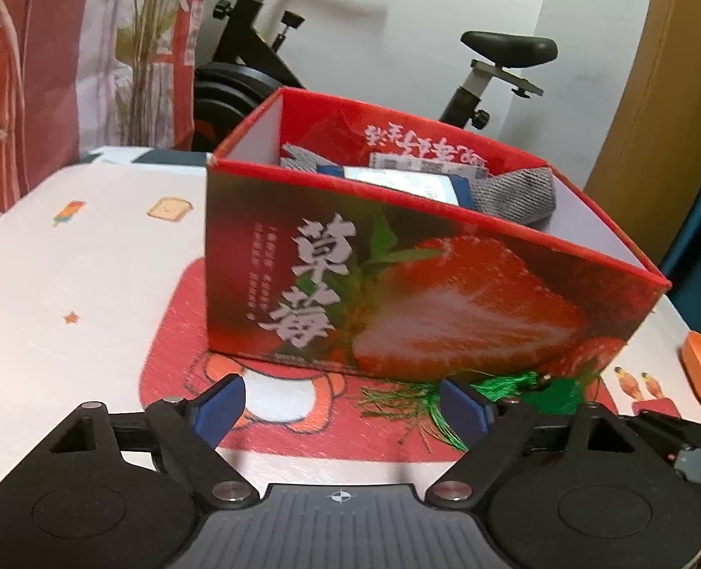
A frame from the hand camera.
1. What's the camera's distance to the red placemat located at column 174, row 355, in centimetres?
It's about 21.8 centimetres away.
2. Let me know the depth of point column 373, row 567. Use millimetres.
42 millimetres.
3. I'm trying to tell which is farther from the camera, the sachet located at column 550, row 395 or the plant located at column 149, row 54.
I think the plant.
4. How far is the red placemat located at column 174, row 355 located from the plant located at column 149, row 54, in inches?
Around 21.8 inches, point to point.
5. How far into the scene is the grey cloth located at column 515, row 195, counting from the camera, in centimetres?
Its depth is about 33.7 centimetres.
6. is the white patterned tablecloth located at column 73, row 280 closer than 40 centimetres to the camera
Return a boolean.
true
